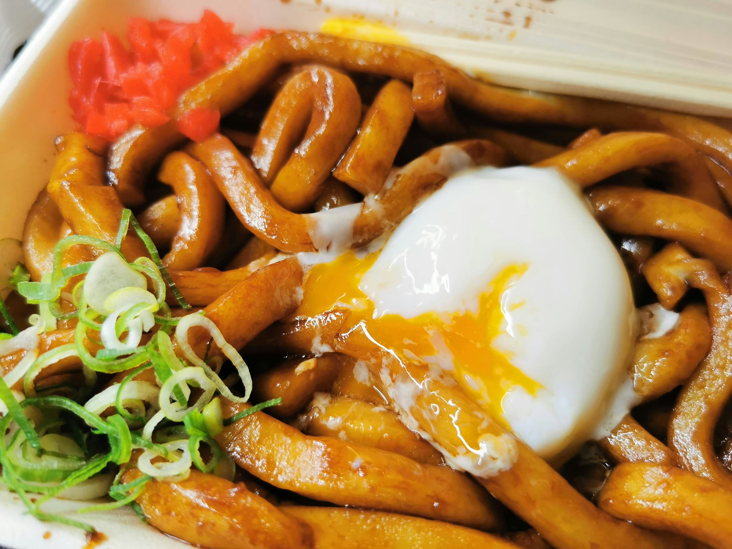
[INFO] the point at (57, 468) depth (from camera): 0.098 m
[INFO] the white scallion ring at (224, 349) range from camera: 0.106 m
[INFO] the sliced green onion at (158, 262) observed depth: 0.112 m
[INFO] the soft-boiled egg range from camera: 0.112 m
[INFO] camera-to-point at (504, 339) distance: 0.109 m
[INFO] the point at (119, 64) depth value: 0.132 m
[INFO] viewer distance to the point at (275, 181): 0.124 m
